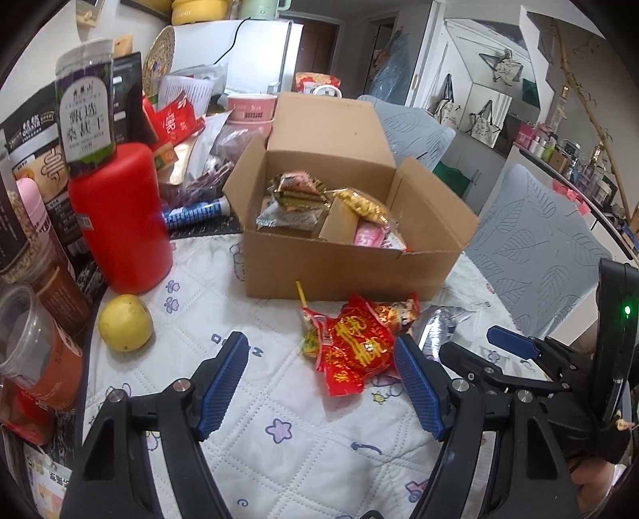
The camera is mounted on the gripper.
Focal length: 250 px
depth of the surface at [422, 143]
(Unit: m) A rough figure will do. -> ~0.57 metres
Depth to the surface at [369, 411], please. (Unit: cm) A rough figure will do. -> ~19 centimetres
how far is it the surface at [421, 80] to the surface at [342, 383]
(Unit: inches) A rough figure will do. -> ~81 inches
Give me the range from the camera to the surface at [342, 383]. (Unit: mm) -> ~180 millimetres
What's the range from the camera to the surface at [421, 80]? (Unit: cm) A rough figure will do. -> ~132 centimetres
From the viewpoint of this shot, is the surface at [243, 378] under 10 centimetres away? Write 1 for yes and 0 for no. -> 0
